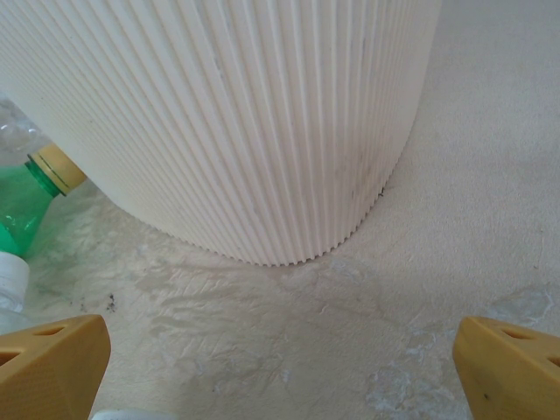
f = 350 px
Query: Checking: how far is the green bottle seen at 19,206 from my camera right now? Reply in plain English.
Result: Measured from the camera, the green bottle seen at 19,206 is 19.9 centimetres away.
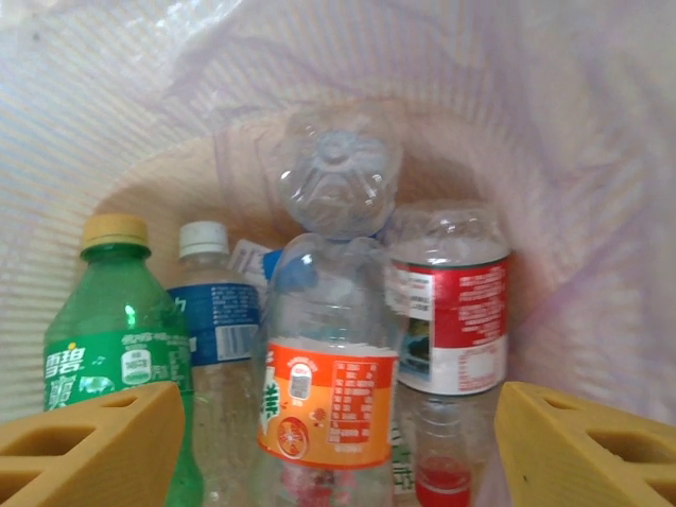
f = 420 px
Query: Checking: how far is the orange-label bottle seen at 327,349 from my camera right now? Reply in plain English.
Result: Measured from the camera, the orange-label bottle seen at 327,349 is 15.9 centimetres away.
